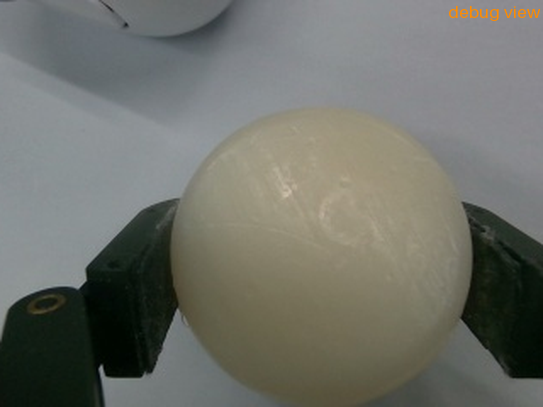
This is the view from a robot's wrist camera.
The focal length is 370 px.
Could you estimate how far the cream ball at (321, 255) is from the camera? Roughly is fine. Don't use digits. Seven centimetres.
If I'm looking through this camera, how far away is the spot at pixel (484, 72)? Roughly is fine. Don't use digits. Fourteen centimetres.
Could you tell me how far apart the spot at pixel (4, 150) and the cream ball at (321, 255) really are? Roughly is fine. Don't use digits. Sixteen centimetres.
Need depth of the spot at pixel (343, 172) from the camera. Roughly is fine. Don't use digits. Seven centimetres.
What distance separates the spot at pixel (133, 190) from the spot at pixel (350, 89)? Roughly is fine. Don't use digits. Nine centimetres.
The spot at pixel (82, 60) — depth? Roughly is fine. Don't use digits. Seventeen centimetres.
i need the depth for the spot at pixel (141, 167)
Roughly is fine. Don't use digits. Fifteen centimetres.
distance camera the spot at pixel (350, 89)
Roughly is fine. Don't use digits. Fourteen centimetres.
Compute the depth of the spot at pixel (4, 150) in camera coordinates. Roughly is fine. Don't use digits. Seventeen centimetres.
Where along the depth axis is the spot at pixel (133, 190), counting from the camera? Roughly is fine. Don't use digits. Fifteen centimetres.
